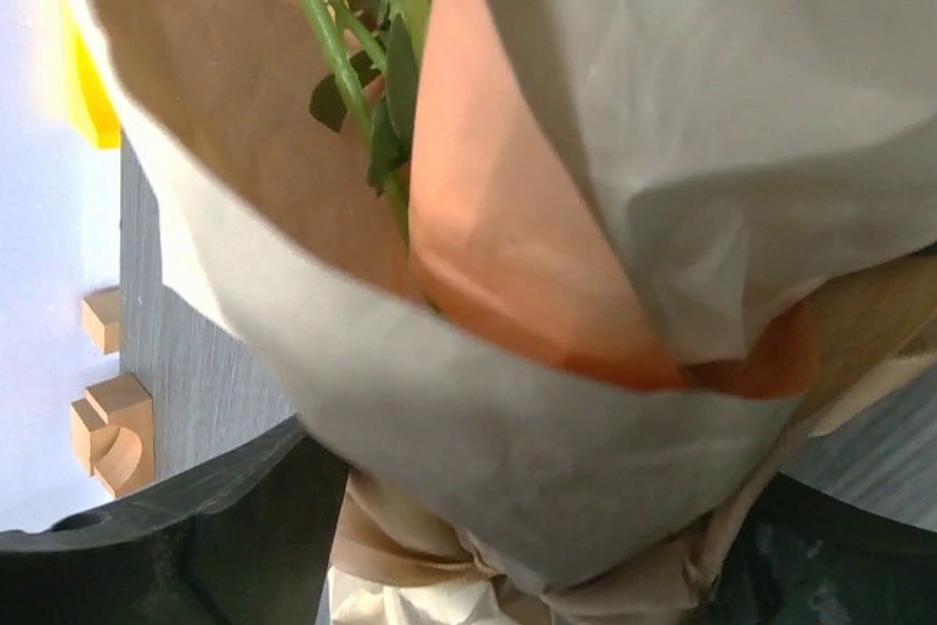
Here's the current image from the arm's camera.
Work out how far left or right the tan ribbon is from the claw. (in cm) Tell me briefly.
About 6.0 centimeters right.
